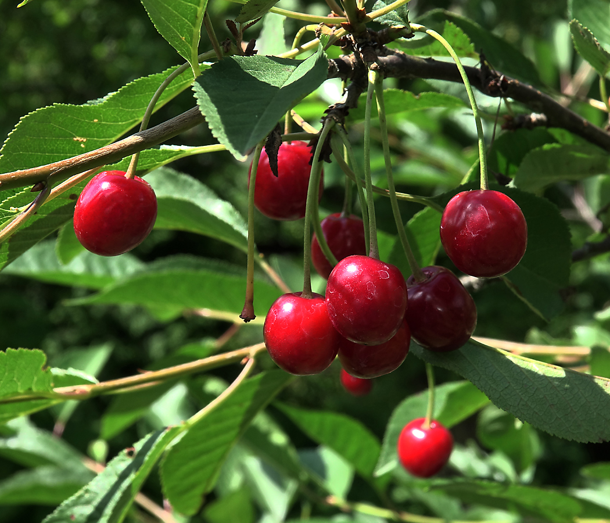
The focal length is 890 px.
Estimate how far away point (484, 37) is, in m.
0.278
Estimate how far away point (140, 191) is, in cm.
18.7
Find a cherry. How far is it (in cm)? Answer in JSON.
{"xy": [484, 232], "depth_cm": 17.6}
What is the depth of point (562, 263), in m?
0.220
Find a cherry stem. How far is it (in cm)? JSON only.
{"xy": [391, 181], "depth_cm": 19.2}
